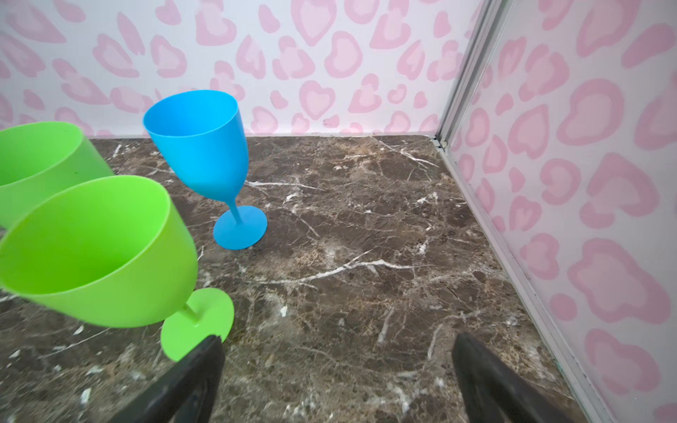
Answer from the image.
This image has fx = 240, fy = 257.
> Say how far the tool tip is from the stem near 191,314.
[a] 221 mm
[b] 748 mm
[c] 332 mm
[d] 498 mm
a
